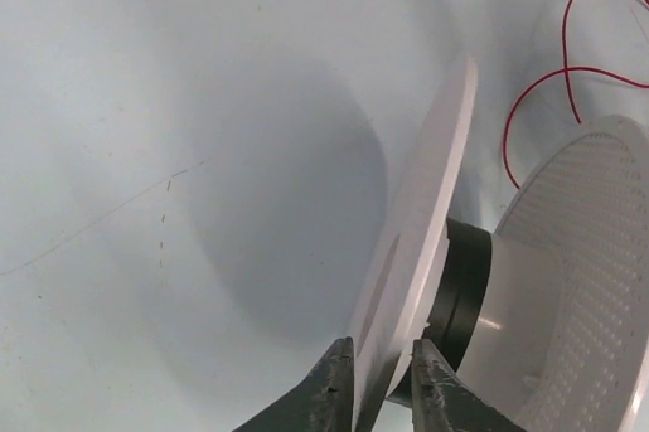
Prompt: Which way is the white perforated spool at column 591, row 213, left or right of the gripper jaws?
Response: Right, that's it.

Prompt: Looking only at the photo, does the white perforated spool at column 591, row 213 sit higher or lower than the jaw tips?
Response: The white perforated spool at column 591, row 213 is higher in the photo.

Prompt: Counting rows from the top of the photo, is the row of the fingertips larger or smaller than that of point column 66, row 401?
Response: The row number is smaller for the fingertips.

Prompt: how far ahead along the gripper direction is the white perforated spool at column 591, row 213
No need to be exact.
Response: Still 0.05 m.

